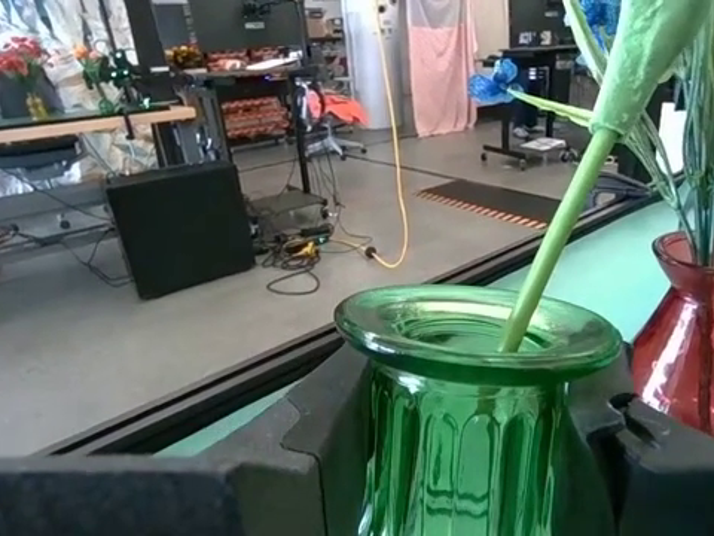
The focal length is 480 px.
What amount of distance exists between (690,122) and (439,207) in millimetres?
3276

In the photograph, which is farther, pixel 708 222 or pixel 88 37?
pixel 88 37

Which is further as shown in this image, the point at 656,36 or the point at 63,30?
the point at 63,30

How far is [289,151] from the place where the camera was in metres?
4.799

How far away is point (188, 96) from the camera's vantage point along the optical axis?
9.628 ft

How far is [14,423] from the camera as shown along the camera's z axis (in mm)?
1729

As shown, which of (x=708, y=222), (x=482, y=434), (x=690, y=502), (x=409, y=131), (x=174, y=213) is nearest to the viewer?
(x=690, y=502)

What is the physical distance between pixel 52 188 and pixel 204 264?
890 mm

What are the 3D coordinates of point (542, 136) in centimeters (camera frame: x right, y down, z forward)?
(171.2, -121.5, 430.8)

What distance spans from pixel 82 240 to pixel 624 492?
10.565ft

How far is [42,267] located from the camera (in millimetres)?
3097

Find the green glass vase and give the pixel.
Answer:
(473,402)

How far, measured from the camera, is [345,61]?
5.348 m

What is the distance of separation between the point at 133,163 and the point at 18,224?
68.5 centimetres

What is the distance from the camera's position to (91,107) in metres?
2.663

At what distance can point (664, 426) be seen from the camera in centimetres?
6.2

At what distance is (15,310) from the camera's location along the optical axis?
2559mm

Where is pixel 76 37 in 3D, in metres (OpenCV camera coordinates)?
(-2.264, -1.868, 4.116)
